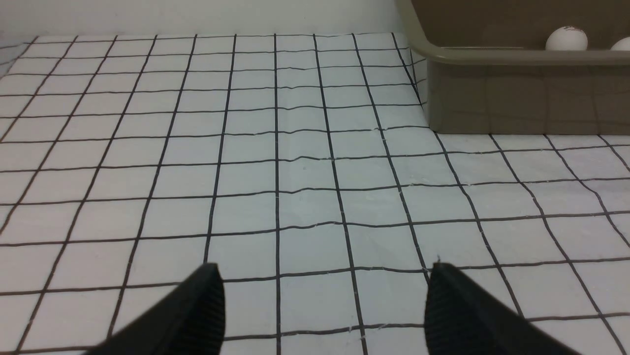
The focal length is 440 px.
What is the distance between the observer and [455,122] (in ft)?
1.270

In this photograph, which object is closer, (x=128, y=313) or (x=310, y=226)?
(x=128, y=313)

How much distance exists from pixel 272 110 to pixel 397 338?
24.8 centimetres

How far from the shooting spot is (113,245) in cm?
29.6

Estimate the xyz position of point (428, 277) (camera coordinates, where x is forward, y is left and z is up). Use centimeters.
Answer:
(28.0, -7.0, -5.9)

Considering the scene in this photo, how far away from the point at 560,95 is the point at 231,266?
293 mm

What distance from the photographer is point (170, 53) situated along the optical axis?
502 mm

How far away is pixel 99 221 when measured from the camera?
31.2 centimetres

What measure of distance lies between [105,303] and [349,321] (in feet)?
0.471

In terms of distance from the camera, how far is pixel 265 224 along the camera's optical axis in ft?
1.021

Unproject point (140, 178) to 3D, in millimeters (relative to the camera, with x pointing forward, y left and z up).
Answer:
(346, 137, 4)

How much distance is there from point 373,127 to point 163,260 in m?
0.213

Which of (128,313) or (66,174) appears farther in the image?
(66,174)

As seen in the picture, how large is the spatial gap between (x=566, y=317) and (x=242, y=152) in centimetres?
25.8

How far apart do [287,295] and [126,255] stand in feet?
0.359

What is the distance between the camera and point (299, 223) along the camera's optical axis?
31.2 cm

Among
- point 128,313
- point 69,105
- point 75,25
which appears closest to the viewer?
point 128,313

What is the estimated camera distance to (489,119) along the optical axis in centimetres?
38.3

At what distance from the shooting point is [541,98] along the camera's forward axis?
0.367 metres

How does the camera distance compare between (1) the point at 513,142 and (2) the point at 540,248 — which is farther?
(1) the point at 513,142

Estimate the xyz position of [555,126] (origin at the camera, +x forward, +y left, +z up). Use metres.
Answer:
(0.385, -0.206, 0.049)

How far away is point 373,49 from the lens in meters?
0.520

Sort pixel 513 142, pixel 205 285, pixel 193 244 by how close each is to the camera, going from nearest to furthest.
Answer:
pixel 205 285 → pixel 193 244 → pixel 513 142
